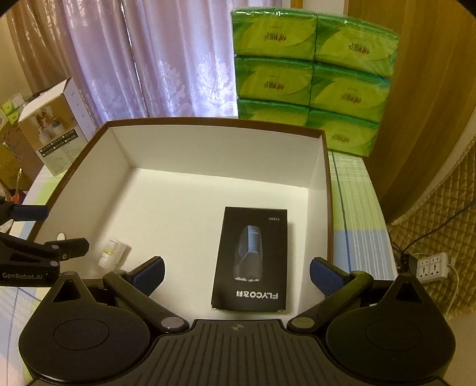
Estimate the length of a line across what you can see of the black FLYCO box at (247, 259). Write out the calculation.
Actual size ≈ 7.8 cm
Edges: (217, 258), (286, 261)
Size in the image = √((286 - 217)² + (261 - 258)²) = 69 px
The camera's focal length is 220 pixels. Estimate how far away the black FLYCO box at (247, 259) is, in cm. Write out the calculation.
Depth = focal length · actual size / size in the image = 220 · 7.8 / 69 = 24.9 cm
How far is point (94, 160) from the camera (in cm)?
30.0
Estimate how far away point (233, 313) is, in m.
0.247
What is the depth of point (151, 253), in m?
0.300
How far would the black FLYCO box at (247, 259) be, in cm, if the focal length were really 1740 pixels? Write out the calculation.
Depth = focal length · actual size / size in the image = 1740 · 7.8 / 69 = 196.7 cm
